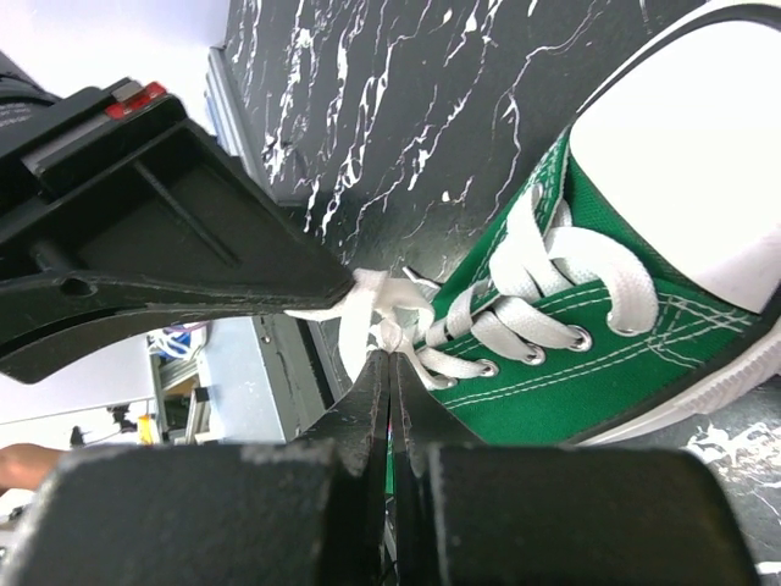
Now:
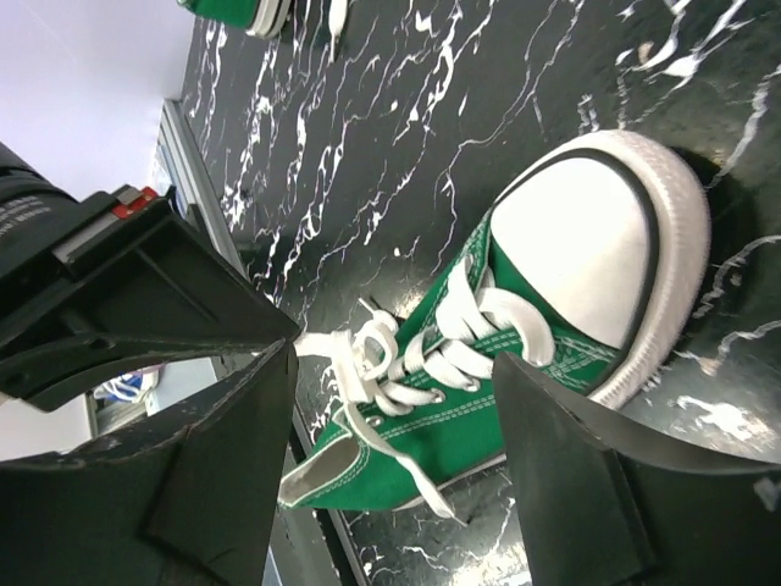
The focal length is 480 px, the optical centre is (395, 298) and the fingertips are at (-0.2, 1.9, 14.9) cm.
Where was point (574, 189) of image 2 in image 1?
[705, 72]
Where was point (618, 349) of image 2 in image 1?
[756, 314]
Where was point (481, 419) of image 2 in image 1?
[543, 400]
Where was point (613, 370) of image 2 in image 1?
[745, 347]
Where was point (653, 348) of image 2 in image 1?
out of view
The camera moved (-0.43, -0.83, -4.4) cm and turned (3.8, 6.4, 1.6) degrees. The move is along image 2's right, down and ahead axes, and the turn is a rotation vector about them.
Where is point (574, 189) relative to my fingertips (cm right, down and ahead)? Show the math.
In image 1: (705, 72)
Lens distortion: small
Corrected for the turn = (705, 72) rotated by (-3.8, -6.4, -1.6) degrees = (621, 115)
Shift in y = 115 - 189 = -74 px
Pixels from centre = 115 - 298 = -183 px
Depth = (focal length * move down - pixels from centre * move ahead) / shift = (480 * (-0.83) - (-183) * (-4.4)) / (-74) = (-398.4 - 805.2) / (-74) = -1203.6 / (-74) = 16.3 cm
Right of the camera = (x - centre x) * depth / focal length = (574 - 395) * 16.3 / 480 = 6.1 cm
Down from the camera = (y - centre y) * depth / focal length = (189 - 298) * 16.3 / 480 = -3.7 cm
Offset = (right, down, depth) - fingertips = (6.1, -3.7, 16.3) - (-0.2, 1.9, 14.9) = (6.3, -5.6, 1.4) cm
Between the fingers? no
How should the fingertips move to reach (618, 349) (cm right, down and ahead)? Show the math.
In image 1: (756, 314)
Lens distortion: small
Corrected for the turn = (756, 314) rotated by (-3.8, -6.4, -1.6) degrees = (680, 335)
Shift in x = 680 - 618 = 62 px
Pixels from centre = 680 - 395 = 285 px
Depth = (focal length * move right - pixels from centre * move ahead) / shift = (480 * (-0.43) - 285 * (-4.4)) / 62 = (-206.4 - (-1254)) / 62 = 1047.6 / 62 = 16.9 cm
Right of the camera = (x - centre x) * depth / focal length = (618 - 395) * 16.9 / 480 = 7.9 cm
Down from the camera = (y - centre y) * depth / focal length = (349 - 298) * 16.9 / 480 = 1.8 cm
Offset = (right, down, depth) - fingertips = (7.9, 1.8, 16.9) - (-0.2, 1.9, 14.9) = (8.1, -0.1, 2.0) cm
Between the fingers? no
